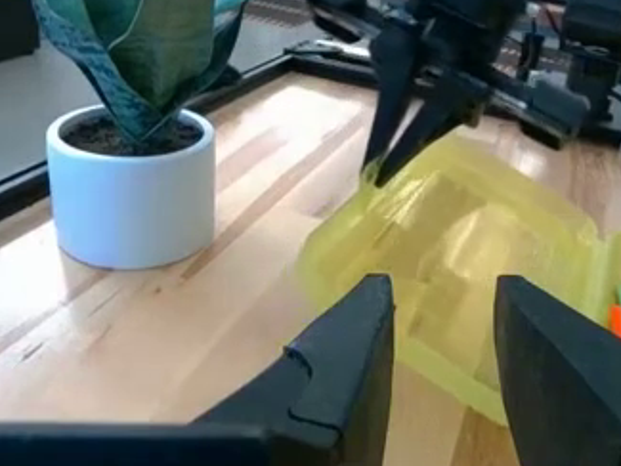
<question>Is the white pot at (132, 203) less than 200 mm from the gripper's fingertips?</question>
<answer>No</answer>
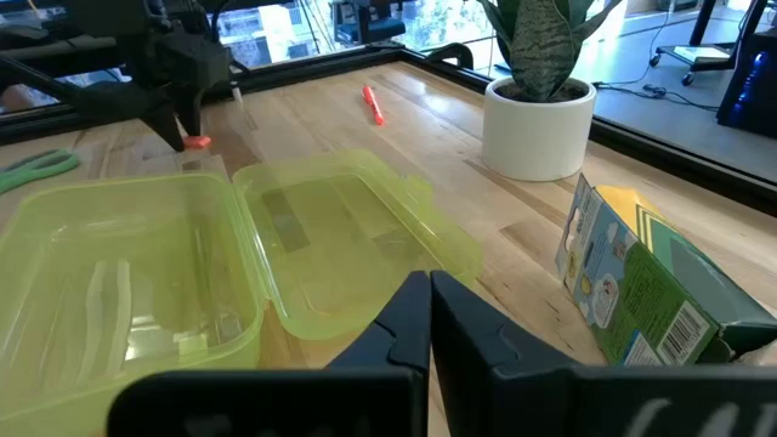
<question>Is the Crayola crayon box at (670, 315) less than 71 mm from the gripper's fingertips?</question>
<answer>No</answer>
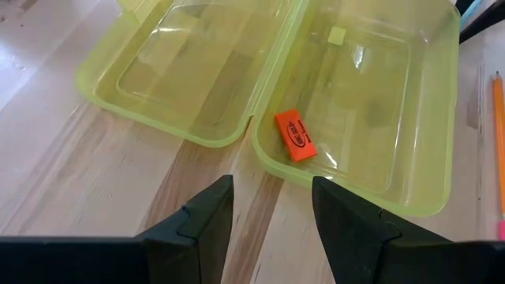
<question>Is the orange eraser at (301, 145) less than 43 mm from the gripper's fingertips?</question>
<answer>No</answer>
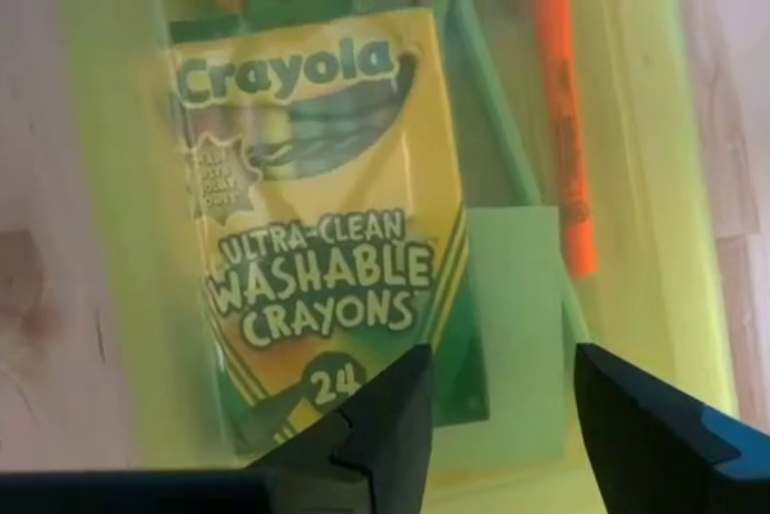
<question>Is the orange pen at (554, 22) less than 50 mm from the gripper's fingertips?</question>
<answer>No</answer>
